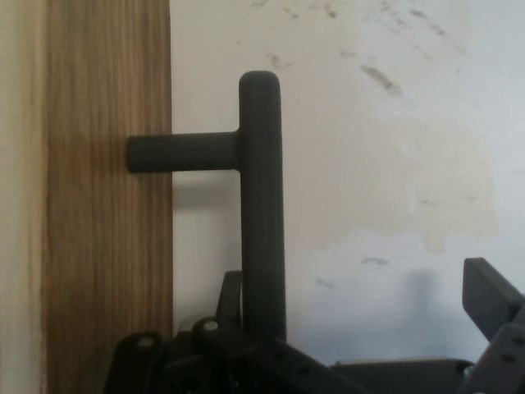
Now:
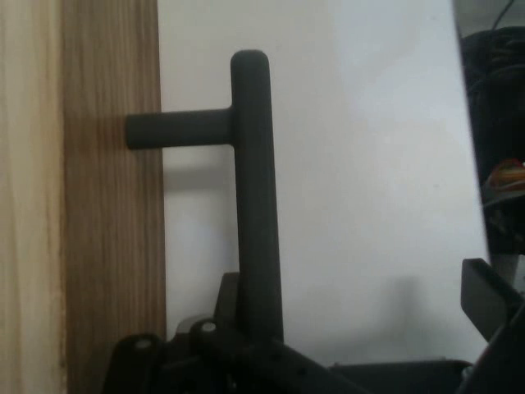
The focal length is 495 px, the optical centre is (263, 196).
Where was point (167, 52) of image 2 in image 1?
out of view
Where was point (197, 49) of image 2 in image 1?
out of view
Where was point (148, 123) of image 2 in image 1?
moved
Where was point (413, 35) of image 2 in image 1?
out of view
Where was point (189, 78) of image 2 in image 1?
out of view
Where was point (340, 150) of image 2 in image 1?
out of view
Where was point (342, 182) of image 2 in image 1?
out of view
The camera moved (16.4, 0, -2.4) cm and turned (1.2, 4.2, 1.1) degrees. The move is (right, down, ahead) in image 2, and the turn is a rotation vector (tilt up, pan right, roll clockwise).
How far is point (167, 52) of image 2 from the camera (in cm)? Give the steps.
In image 1: out of view, so can't triangulate
Depth ~ 26.6 cm
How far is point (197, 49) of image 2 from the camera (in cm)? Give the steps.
In image 1: out of view, so can't triangulate
Depth ~ 26.5 cm
